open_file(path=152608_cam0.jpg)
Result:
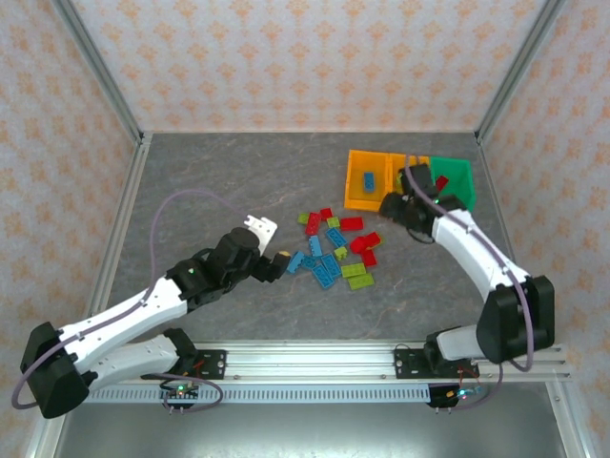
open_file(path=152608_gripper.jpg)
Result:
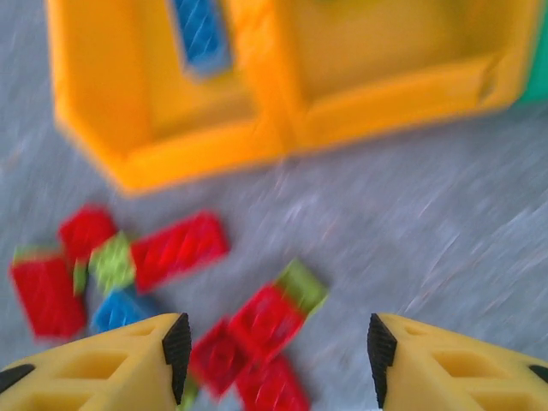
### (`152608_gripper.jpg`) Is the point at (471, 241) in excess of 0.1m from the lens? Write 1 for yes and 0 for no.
1

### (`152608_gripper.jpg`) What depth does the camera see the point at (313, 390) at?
0.217m

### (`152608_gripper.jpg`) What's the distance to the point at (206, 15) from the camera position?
0.225m

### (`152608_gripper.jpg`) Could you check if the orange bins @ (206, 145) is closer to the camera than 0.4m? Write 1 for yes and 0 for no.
1

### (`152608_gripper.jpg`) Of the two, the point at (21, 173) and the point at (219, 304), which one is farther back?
the point at (21, 173)

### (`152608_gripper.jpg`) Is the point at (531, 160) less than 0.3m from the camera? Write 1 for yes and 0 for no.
1

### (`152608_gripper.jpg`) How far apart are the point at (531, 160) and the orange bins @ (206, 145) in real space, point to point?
0.190m

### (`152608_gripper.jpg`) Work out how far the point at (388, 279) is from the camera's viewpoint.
0.209m

